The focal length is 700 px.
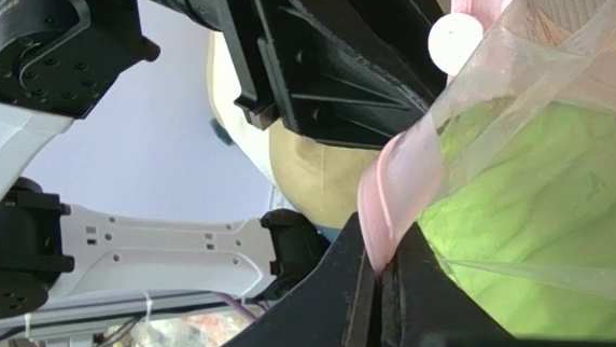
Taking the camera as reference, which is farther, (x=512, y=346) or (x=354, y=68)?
(x=354, y=68)

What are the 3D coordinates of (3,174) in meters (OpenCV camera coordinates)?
(-0.175, 0.000, 0.423)

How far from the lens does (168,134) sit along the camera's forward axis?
37.80 inches

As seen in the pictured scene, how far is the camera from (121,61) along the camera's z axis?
343 mm

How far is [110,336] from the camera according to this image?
1.045m

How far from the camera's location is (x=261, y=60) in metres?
0.281

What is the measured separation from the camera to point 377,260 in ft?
0.372

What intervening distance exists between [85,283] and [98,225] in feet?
0.155

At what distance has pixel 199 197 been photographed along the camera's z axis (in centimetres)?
102.1

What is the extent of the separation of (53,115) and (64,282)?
0.718 ft

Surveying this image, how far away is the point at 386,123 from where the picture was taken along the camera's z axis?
10.87 inches

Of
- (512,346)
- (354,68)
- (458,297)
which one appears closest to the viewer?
(512,346)

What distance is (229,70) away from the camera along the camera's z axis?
73.6 cm

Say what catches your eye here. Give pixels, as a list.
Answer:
- zipper (400, 178)

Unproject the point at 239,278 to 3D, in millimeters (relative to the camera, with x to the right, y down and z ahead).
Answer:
(-60, 96, 653)

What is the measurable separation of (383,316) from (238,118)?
678mm

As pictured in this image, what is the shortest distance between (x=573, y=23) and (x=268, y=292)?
392 mm
